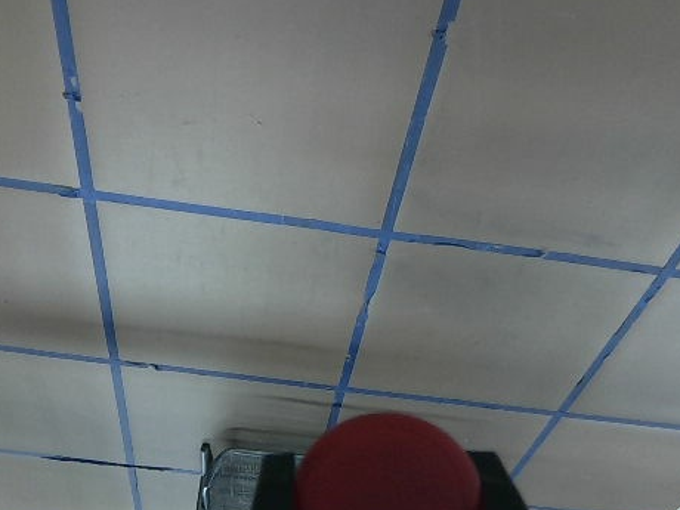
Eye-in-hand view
I wonder if the spot at pixel column 454, row 275 is further away from the camera than the spot at pixel column 417, row 432.
Yes.
Please compute the straight-line distance between the spot at pixel column 429, row 377 and the spot at pixel column 532, row 423. [centimetres] Number only.
14.9
Which is nearer to the camera, would you say: the spot at pixel column 532, row 423 or the spot at pixel column 633, row 14?
spot at pixel column 633, row 14
Guess how far the spot at pixel column 535, row 355 is from the lens. [centimetres] Number only.
67.2
